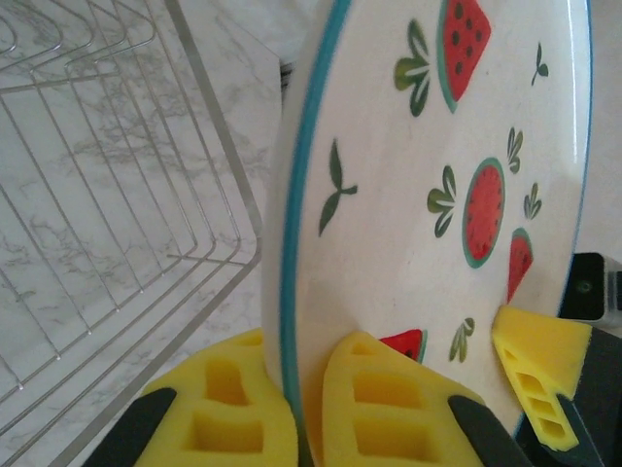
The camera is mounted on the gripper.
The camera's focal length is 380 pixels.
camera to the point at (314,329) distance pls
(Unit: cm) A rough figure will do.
about 8 cm
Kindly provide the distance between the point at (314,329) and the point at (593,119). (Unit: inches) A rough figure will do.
about 24 in
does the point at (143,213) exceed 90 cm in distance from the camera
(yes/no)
no
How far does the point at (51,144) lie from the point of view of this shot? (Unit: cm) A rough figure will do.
about 33 cm
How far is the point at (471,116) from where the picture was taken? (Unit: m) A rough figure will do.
about 0.12 m
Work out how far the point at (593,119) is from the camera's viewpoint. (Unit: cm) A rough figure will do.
about 52 cm
